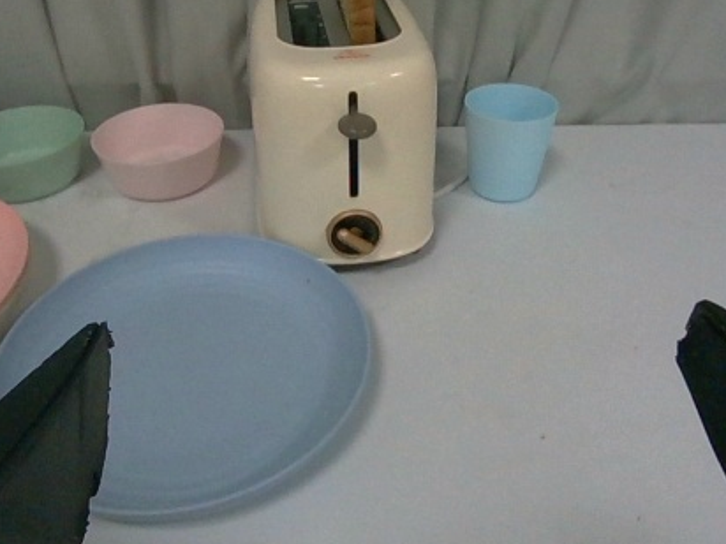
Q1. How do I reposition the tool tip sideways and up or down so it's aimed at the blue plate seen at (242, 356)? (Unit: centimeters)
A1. Left by 5.3 cm, down by 25.7 cm

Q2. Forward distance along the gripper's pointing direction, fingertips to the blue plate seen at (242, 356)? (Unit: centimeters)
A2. About 25.2 cm

